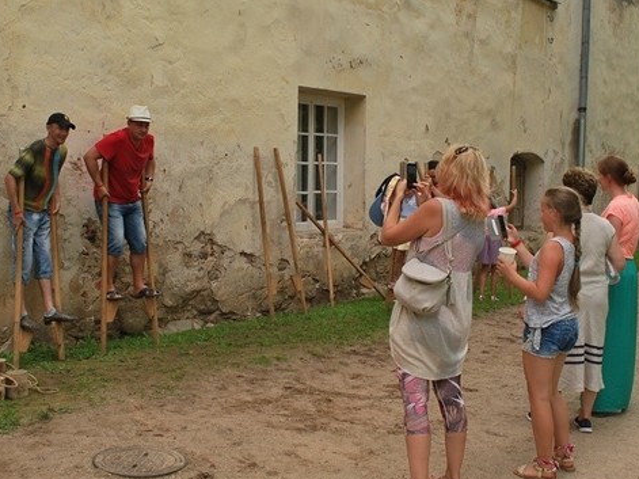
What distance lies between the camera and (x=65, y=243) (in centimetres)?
660

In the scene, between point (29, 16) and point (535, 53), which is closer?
point (29, 16)

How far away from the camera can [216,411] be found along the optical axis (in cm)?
521

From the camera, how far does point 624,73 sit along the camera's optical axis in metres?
15.9

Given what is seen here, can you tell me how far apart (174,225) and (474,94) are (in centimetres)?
561

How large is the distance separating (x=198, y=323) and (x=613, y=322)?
12.7ft

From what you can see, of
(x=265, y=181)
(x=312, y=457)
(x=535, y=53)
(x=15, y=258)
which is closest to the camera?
(x=312, y=457)

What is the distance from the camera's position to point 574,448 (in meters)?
4.76

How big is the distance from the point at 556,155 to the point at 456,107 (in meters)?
3.49

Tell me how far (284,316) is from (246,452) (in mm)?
3879

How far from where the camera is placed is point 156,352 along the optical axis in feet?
21.9

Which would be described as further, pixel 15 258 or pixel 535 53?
pixel 535 53

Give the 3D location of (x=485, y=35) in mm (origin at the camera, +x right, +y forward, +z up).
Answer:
(2348, 11469, 2889)

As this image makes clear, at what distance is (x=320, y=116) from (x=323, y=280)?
195cm

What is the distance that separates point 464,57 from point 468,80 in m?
0.32

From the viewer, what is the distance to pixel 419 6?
400 inches

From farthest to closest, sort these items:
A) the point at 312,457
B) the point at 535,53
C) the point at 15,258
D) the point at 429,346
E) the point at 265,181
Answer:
the point at 535,53 → the point at 265,181 → the point at 15,258 → the point at 312,457 → the point at 429,346

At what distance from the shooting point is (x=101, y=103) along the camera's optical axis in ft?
22.1

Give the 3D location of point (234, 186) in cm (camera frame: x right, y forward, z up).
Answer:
(-84, 790, 52)

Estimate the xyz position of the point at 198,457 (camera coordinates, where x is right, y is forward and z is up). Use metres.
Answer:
(-0.66, 4.35, -1.18)

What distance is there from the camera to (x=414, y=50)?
33.2 feet

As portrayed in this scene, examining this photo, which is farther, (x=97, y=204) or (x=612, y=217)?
(x=97, y=204)

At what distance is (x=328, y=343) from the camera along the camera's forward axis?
7416 millimetres
